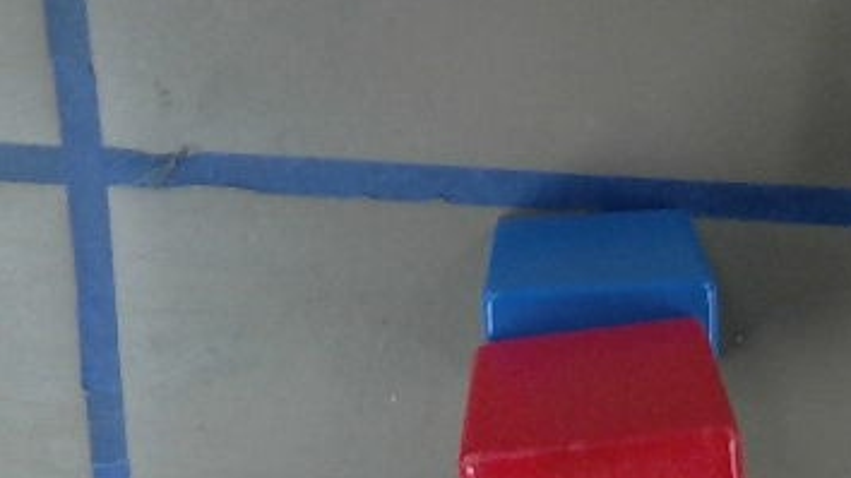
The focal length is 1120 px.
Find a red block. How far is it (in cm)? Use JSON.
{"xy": [602, 471], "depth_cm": 19.5}
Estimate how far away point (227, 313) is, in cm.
28.5
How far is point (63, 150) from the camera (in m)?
0.27
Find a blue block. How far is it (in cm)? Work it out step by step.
Location: (587, 272)
Edge pixels: (490, 272), (715, 281)
Apparent size = √((715 − 490)² + (281 − 272)²) = 225 px
Physical size ≈ 4.8 cm
Depth = focal length × physical size / apparent size = 1120 × 4.8 / 225 = 23.9 cm
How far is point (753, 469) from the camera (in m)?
0.30
